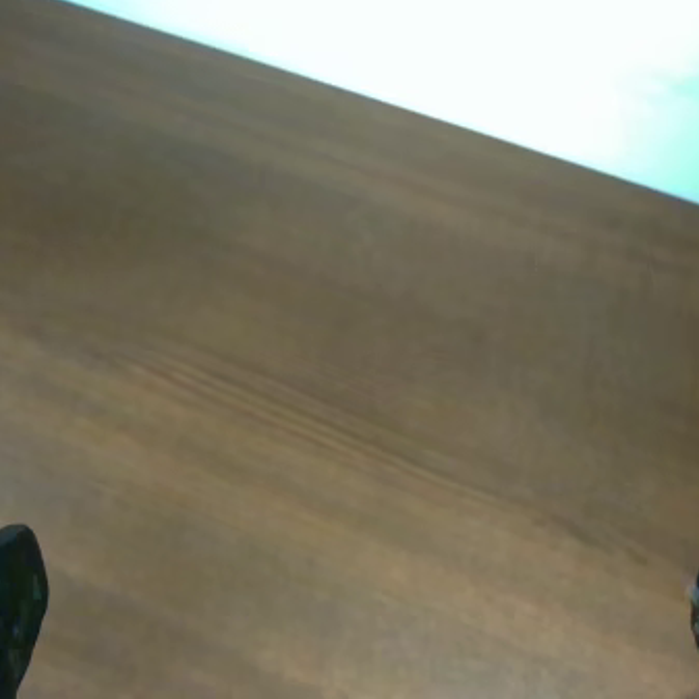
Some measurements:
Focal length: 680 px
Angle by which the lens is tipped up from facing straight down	27 deg
